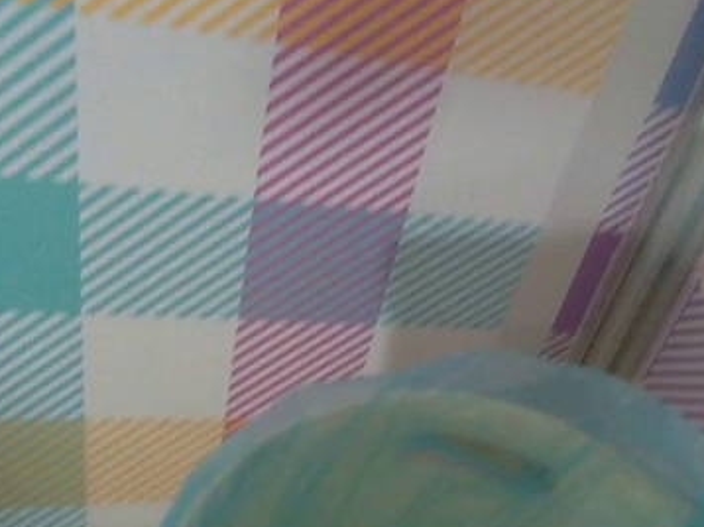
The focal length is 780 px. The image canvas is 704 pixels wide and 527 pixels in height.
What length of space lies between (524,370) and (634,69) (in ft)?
0.582

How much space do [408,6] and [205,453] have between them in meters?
0.334

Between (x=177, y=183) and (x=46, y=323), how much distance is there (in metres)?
0.119

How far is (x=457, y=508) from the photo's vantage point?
0.423 m

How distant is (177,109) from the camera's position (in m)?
0.395

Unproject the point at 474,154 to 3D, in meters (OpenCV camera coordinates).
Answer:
(0.070, -0.061, 0.435)

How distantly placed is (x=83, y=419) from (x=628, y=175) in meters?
0.376

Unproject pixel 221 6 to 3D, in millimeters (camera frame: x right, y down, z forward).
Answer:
(-58, -116, 368)

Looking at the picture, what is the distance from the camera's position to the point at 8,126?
389 millimetres

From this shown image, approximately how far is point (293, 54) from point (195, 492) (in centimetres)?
20.9

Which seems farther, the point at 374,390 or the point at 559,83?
the point at 559,83

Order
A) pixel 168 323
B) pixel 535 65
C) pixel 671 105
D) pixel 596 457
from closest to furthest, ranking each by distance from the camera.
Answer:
pixel 596 457
pixel 535 65
pixel 671 105
pixel 168 323

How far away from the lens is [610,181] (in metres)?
0.462

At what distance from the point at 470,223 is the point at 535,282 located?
72 millimetres

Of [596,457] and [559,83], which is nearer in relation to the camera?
[596,457]

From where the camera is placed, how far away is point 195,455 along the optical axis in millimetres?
549

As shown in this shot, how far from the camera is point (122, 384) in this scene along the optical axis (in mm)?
499

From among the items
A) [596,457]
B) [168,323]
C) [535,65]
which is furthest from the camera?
[168,323]

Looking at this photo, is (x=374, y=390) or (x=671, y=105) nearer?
(x=374, y=390)

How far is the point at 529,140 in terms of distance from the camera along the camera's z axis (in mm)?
435

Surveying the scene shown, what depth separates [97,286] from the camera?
0.451 meters

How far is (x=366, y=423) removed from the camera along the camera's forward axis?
1.245 feet

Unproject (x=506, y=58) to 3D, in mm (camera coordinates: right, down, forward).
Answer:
(81, -107, 402)
